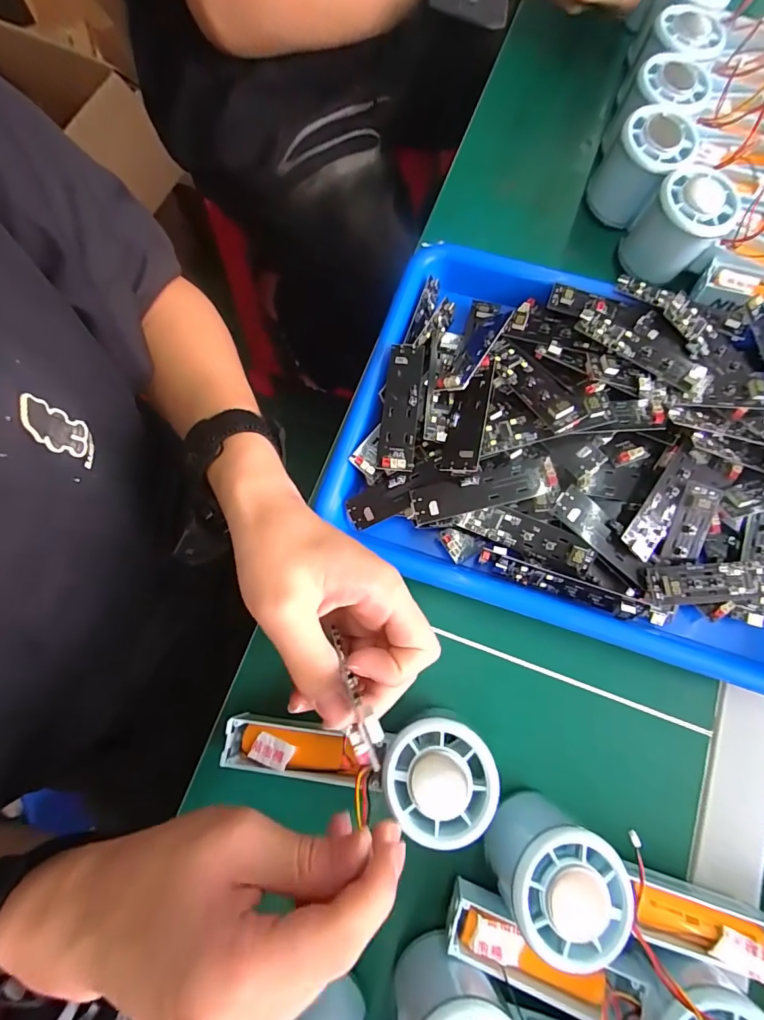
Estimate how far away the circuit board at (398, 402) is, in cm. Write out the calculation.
Edges: (407, 345), (396, 473)
True size ~ 8.9 cm
Size in the image = sqrt((407 - 396)**2 + (473 - 345)**2) = 128 px
Focal length ~ 440 px
Distance from the camera = focal length * true size / size in the image = 440 * 8.9 / 128 = 30.6 cm
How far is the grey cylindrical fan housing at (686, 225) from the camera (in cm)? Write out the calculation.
Edges: (626, 275), (725, 177)
True size ~ 10.5 cm
Size in the image = sqrt((725 - 626)**2 + (275 - 177)**2) = 139 px
Distance from the camera = focal length * true size / size in the image = 440 * 10.5 / 139 = 33.2 cm
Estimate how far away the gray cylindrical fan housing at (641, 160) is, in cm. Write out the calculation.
Edges: (684, 114), (591, 212)
True size ~ 10.7 cm
Size in the image = sqrt((684 - 591)**2 + (212 - 114)**2) = 135 px
Distance from the camera = focal length * true size / size in the image = 440 * 10.7 / 135 = 34.9 cm
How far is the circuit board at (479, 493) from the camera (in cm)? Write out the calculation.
Edges: (412, 511), (545, 474)
True size ~ 8.8 cm
Size in the image = sqrt((545 - 412)**2 + (511 - 474)**2) = 138 px
Distance from the camera = focal length * true size / size in the image = 440 * 8.8 / 138 = 28.1 cm
